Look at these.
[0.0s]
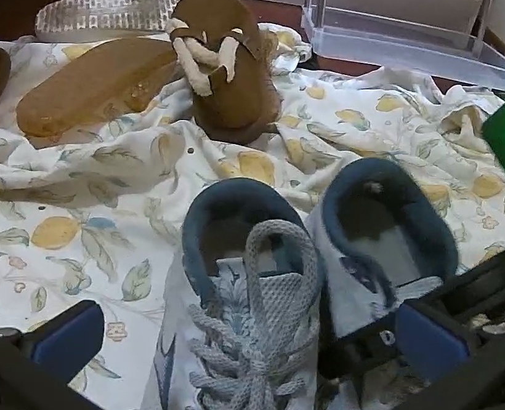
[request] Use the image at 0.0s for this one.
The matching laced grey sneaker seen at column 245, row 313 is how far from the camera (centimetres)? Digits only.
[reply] 21.3
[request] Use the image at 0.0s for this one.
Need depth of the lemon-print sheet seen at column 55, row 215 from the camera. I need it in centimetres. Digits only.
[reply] 35.3
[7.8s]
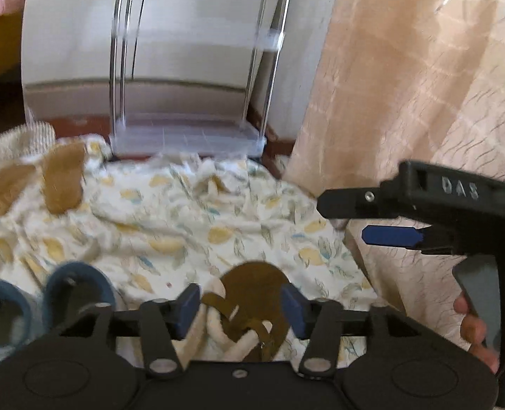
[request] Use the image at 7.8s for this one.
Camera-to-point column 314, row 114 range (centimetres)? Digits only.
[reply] 40.9
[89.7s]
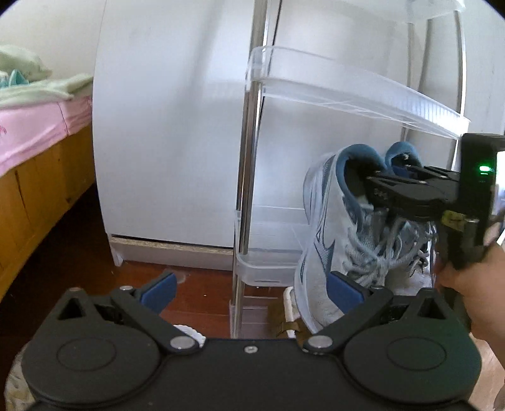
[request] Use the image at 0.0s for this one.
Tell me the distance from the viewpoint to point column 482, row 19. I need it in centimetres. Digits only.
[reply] 76.9
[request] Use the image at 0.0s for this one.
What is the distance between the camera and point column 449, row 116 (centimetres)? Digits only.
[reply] 52.7
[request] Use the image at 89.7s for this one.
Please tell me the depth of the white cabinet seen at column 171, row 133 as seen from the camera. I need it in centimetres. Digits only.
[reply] 41.7
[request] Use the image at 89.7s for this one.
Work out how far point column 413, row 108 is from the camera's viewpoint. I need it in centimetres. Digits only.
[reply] 20.2
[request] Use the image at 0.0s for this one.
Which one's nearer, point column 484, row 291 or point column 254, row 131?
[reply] point column 484, row 291
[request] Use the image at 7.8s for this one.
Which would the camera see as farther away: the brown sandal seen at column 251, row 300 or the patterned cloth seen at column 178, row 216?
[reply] patterned cloth
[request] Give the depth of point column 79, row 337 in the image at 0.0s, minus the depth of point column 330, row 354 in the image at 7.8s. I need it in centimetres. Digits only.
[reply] 5.3
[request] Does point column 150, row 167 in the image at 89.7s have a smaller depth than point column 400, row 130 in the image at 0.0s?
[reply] yes
